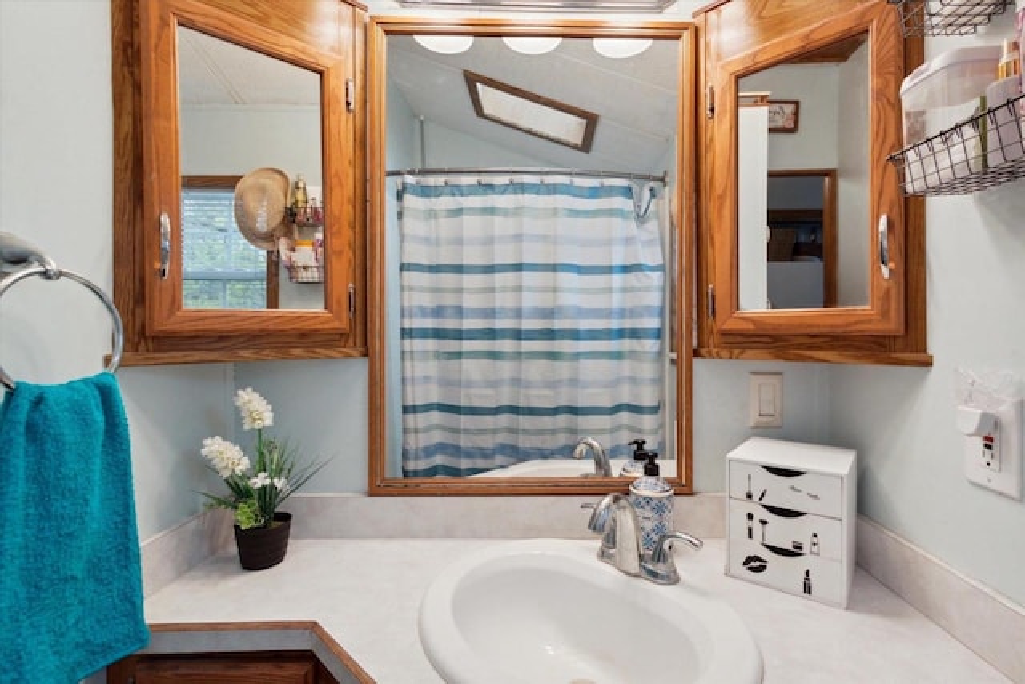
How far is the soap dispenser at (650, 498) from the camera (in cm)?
108.9
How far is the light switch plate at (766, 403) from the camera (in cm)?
123.9
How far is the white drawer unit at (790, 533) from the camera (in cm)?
97.7
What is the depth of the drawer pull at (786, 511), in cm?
98.0
